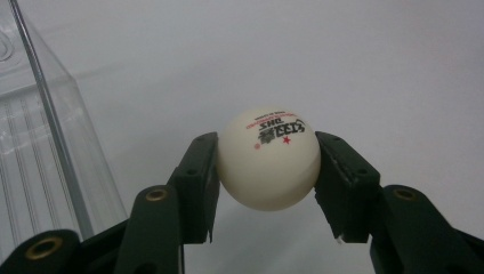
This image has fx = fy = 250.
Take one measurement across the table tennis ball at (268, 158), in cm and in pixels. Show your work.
Real span ≈ 3.4 cm
Opposite edges: (268, 107), (268, 210)
Span in pixels = 210 − 107 = 103 px
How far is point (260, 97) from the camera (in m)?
0.209
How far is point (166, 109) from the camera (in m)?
0.194
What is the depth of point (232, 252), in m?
0.152
